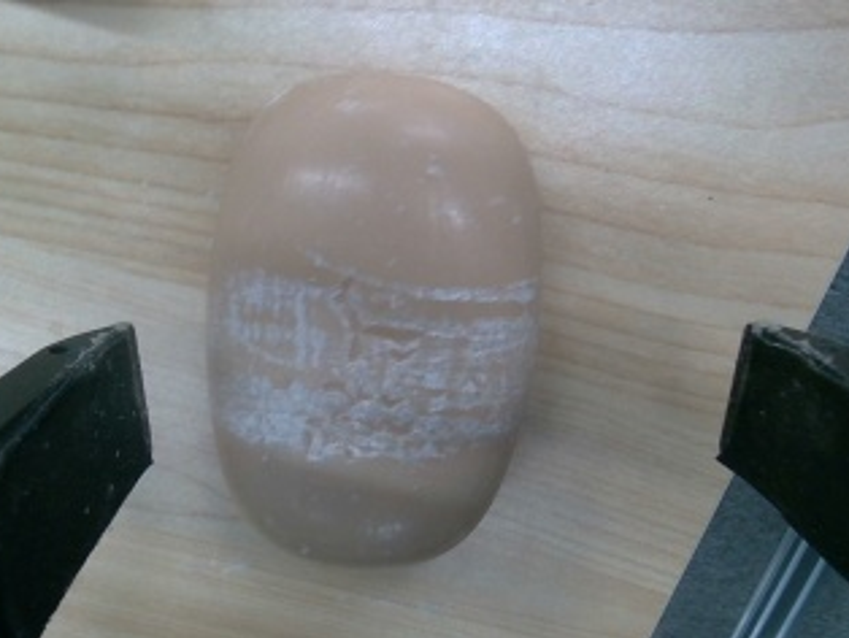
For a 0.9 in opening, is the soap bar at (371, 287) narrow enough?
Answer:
No.
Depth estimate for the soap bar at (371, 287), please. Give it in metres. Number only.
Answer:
0.080
